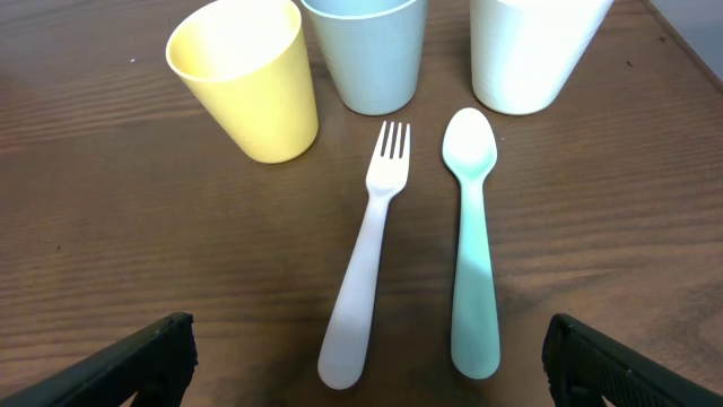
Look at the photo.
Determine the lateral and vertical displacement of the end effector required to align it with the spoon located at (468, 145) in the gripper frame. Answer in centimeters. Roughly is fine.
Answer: right 7, up 0
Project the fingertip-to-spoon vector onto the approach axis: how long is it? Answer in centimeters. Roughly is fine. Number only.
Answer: 16
